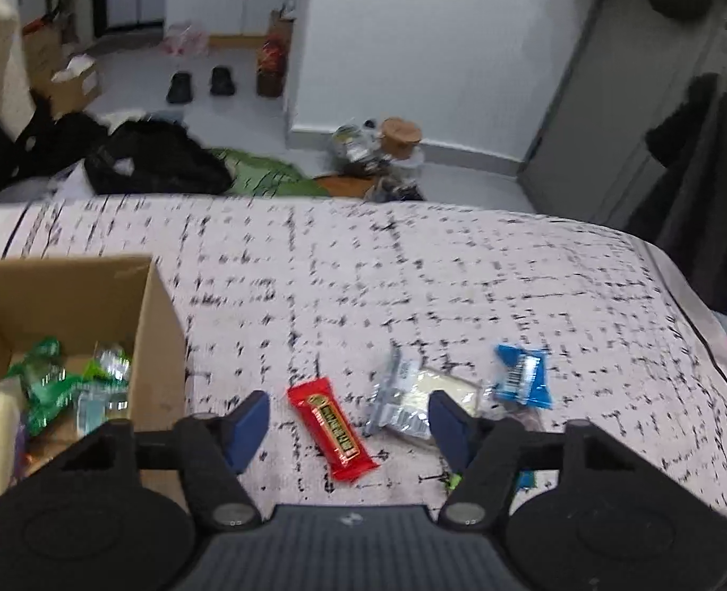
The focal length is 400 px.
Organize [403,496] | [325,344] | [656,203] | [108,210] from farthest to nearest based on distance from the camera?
[656,203] > [108,210] > [325,344] > [403,496]

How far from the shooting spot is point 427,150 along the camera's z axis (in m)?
1.380

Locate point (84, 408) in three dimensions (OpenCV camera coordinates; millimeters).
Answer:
(-168, 67, 187)

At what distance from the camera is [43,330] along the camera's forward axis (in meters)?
0.212

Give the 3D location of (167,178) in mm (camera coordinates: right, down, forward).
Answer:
(-473, -287, 848)

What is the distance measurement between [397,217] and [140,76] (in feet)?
6.396

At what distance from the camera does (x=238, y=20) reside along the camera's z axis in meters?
1.829

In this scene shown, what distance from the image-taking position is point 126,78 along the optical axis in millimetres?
1533

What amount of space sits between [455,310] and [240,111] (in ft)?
4.681

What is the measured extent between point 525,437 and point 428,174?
137.3 cm

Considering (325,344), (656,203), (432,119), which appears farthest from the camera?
(432,119)

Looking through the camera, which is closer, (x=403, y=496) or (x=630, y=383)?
(x=403, y=496)

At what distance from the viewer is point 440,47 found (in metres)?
1.084

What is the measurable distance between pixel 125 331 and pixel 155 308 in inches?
2.67

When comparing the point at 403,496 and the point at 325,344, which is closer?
the point at 403,496

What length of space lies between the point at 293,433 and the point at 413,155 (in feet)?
3.870

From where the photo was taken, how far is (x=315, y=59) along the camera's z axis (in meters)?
1.075

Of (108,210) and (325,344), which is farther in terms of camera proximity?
(108,210)

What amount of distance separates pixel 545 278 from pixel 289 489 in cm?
31.6

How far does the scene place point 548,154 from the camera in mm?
1324

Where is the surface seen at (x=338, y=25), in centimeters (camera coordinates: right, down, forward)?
(-6.8, -81.8, 99.5)

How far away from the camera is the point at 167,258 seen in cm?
31.9

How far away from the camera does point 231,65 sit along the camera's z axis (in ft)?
5.621
